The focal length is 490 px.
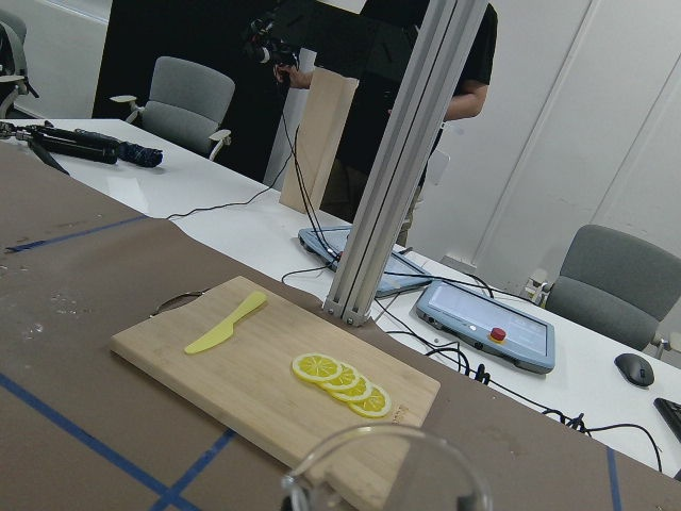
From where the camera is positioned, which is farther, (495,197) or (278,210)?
(495,197)

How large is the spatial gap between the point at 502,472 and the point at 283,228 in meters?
0.854

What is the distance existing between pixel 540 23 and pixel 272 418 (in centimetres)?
227.6

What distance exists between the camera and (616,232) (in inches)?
77.95

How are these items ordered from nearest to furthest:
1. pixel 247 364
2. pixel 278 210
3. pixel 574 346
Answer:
1. pixel 247 364
2. pixel 574 346
3. pixel 278 210

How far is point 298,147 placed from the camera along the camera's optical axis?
4.547 feet

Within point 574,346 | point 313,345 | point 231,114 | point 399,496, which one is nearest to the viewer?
point 399,496

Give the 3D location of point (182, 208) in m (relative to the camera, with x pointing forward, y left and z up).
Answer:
(1.197, 0.387, 0.111)

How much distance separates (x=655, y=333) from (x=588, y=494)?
1816 millimetres

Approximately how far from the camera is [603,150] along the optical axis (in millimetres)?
2240

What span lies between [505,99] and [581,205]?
0.621 meters

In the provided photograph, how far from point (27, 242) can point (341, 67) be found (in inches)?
34.45

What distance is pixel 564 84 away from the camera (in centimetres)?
222.0

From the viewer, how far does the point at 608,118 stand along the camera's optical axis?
7.204 feet

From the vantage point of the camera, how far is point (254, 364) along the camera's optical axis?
0.561 metres

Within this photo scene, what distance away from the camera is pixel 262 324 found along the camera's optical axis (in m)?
0.637

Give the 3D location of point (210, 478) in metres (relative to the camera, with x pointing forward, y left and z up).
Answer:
(0.432, 0.116, -0.197)

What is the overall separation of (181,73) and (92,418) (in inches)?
98.39

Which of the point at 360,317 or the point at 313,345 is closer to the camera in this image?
the point at 313,345

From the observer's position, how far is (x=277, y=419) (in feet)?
1.625

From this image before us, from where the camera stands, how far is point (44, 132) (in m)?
1.236

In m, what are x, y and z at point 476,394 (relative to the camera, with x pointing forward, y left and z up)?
(0.672, -0.183, -0.192)

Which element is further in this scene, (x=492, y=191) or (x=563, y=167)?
(x=492, y=191)
